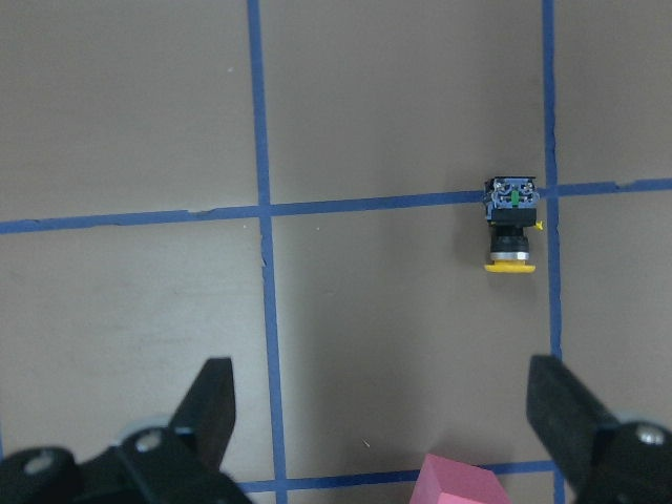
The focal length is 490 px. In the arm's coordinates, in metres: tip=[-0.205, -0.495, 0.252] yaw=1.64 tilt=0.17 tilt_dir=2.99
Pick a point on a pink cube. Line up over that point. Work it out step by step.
Pink cube: at (446, 482)
Going straight down, the gripper lands at: (354, 286)
Error right in the image ~ 0.068 m
Error up in the image ~ -0.148 m
Image right, in the arm's axes = (cos(yaw), sin(yaw)) = (cos(1.64), sin(1.64)) = (-0.069, 0.998)
Image up, in the arm's axes = (-sin(yaw), cos(yaw)) = (-0.998, -0.069)
Move = error right * image right + error up * image up = 0.068 * (-0.069, 0.998) + (-0.148) * (-0.998, -0.069) = (0.143, 0.078) m
New position = tip + move = (-0.205, -0.495) + (0.143, 0.078) = (-0.062, -0.417) m
Length of the move = sqrt(0.143**2 + 0.078**2) = 0.163 m
Already lined up (within 0.02 m)? 0.163 >= 0.02, so no
